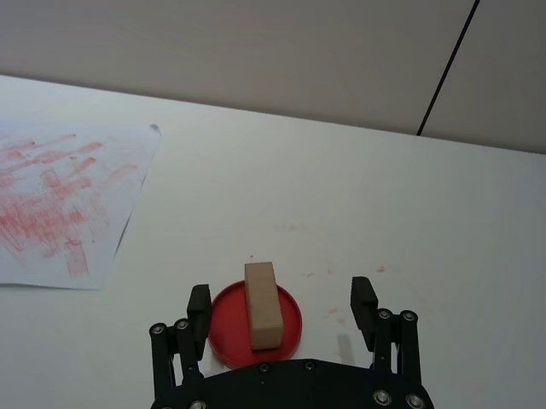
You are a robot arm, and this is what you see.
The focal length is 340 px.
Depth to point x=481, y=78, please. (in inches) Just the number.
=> 14.4
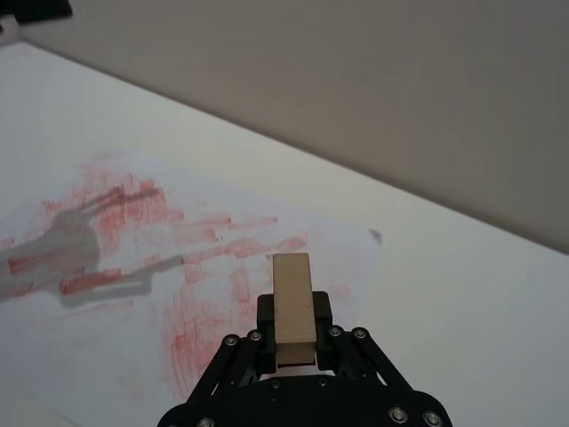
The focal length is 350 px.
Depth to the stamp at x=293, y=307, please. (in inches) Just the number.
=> 6.5
